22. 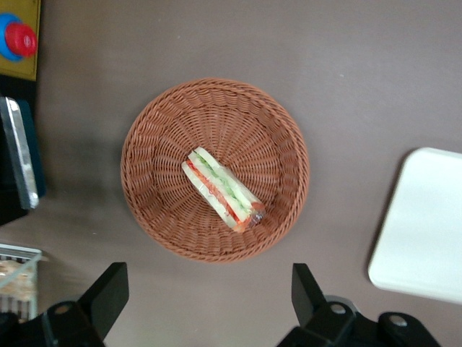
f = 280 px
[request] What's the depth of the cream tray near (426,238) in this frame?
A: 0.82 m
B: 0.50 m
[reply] B
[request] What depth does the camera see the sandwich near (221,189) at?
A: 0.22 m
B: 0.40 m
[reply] B
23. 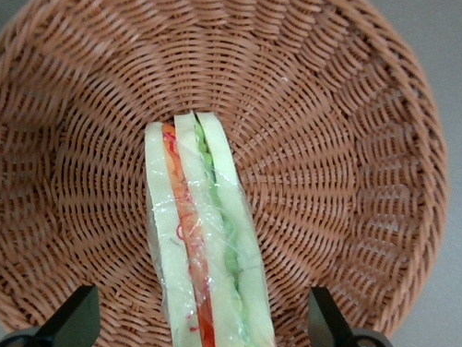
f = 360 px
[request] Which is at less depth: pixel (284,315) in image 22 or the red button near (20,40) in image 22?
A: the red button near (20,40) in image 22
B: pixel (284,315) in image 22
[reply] A
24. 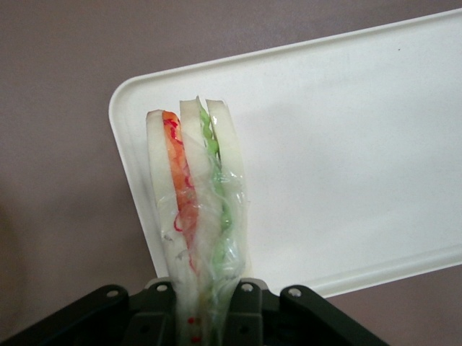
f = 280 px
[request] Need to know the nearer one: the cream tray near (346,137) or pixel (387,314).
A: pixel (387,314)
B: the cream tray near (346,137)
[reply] B
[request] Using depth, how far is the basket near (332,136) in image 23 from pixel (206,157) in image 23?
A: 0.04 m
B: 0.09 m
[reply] B
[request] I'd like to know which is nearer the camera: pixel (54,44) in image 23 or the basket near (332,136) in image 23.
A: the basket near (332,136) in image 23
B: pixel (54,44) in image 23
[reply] B
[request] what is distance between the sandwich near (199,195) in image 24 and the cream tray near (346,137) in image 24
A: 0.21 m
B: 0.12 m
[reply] A
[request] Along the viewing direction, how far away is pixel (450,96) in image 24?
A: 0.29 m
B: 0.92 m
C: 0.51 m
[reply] A
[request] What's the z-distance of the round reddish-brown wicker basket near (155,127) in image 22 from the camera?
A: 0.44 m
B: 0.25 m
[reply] A
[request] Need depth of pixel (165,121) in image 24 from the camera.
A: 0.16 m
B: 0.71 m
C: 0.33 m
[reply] A
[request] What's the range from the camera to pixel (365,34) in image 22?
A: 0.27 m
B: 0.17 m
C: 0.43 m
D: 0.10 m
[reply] C
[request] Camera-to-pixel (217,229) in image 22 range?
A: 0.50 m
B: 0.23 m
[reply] A
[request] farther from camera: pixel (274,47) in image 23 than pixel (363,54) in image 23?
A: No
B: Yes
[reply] B
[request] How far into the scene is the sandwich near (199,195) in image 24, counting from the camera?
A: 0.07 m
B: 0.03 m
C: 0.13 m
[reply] C
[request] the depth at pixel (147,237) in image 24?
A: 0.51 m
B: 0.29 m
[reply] B
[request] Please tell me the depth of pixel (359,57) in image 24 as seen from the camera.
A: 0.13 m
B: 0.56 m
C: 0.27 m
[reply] C
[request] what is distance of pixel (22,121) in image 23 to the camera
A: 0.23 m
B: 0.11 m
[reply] A
